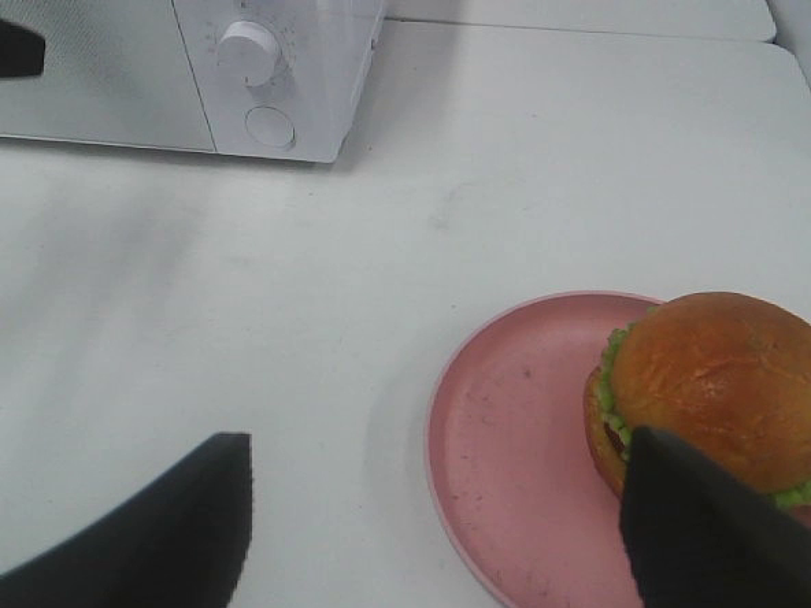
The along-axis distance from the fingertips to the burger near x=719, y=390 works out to 0.15 m.
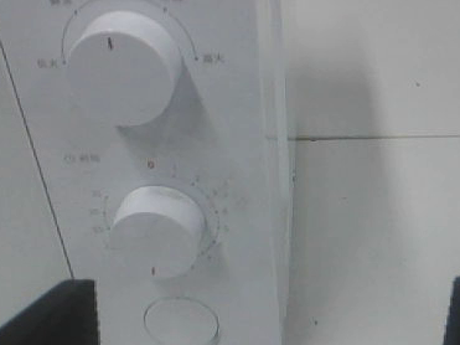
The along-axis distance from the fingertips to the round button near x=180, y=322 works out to 0.15 m.
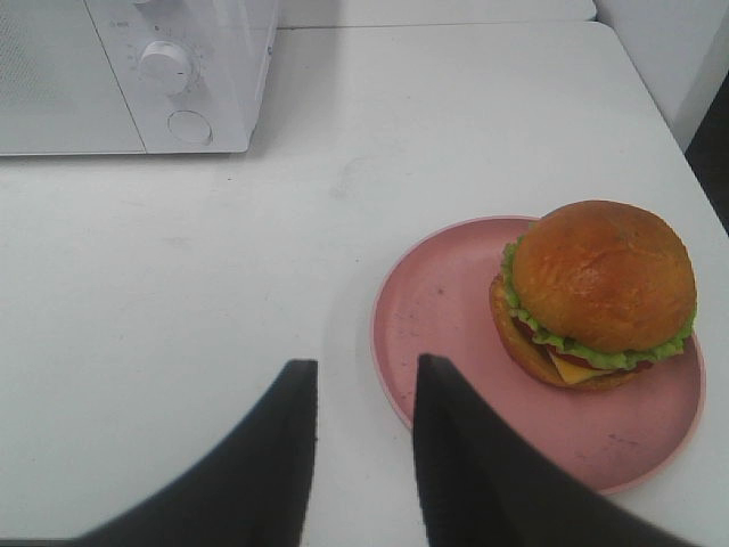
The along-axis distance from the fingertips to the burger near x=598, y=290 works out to 0.19 m.
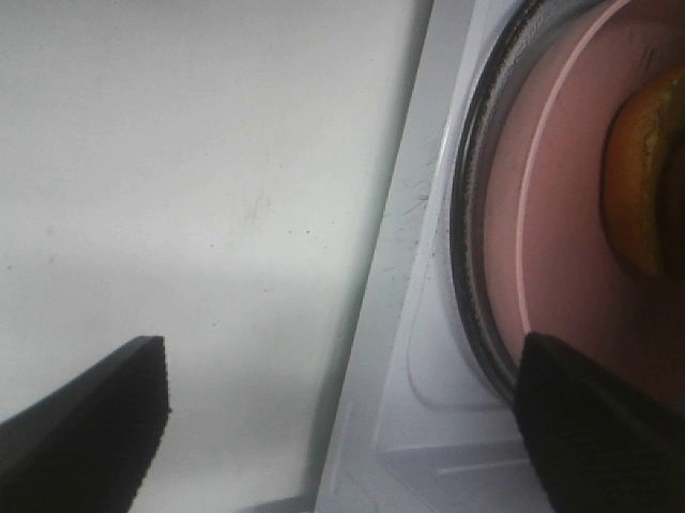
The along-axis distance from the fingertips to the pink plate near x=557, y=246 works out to 0.13 m.
